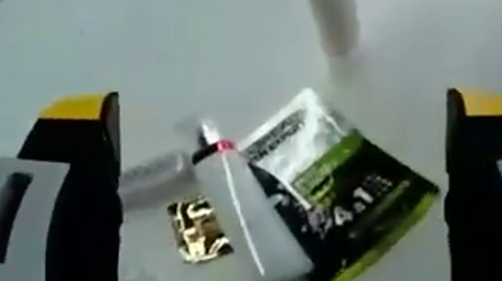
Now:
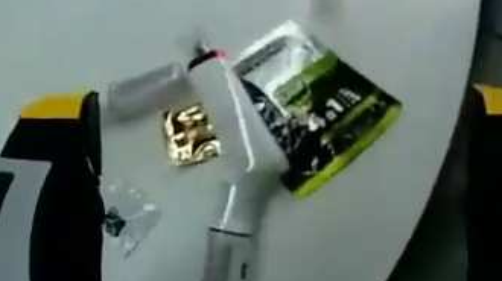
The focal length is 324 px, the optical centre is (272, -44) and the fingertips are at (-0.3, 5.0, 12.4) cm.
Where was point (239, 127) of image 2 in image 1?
[246, 239]
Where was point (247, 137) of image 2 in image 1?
[255, 250]
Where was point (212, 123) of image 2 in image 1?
[222, 222]
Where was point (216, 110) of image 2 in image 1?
[224, 209]
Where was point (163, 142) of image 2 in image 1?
[175, 235]
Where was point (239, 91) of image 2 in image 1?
[247, 190]
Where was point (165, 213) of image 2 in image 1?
out of view
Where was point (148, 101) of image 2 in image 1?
[155, 190]
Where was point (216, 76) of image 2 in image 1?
[221, 172]
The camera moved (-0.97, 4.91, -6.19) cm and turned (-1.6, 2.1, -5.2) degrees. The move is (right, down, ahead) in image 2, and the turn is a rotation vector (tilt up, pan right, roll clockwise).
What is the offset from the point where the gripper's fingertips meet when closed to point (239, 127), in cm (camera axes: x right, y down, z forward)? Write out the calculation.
Match in image 1: (246, 239)
Lens distortion: too large to triangulate
Depth ≈ 21.9 cm
Right of the camera ≈ -2.5 cm
Down from the camera ≈ 12.9 cm
From the fingertips = (right, down, depth) − fingertips = (-2.5, 12.9, 21.9) − (-0.3, 5.0, 12.4) = (-2.2, 7.9, 9.5) cm
Is that point where the fingertips would close? no
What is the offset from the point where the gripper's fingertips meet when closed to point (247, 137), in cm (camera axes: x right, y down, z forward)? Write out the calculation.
Match in image 1: (255, 250)
Lens distortion: too large to triangulate
Depth ≈ 21.1 cm
Right of the camera ≈ -1.8 cm
Down from the camera ≈ 13.3 cm
From the fingertips = (right, down, depth) − fingertips = (-1.8, 13.3, 21.1) − (-0.3, 5.0, 12.4) = (-1.5, 8.3, 8.7) cm
Is that point where the fingertips would close? no
